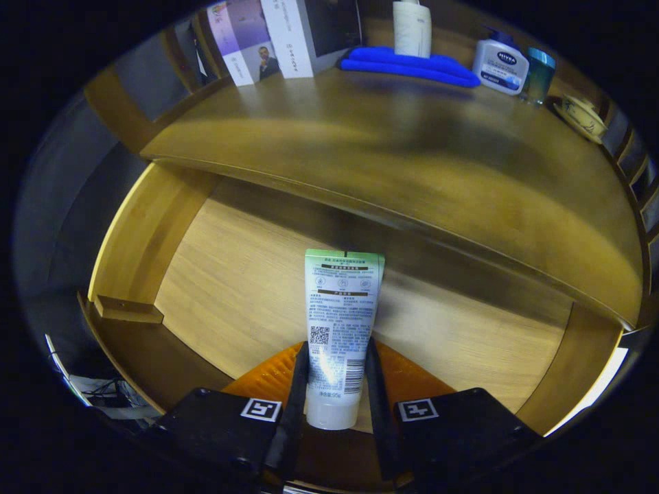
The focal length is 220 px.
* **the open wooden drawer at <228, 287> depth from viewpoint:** 8.5 in
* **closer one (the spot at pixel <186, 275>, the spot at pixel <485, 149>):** The spot at pixel <485, 149>
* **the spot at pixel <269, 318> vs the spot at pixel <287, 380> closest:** The spot at pixel <287, 380>
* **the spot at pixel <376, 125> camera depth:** 4.4 in
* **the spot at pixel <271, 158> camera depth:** 4.4 in
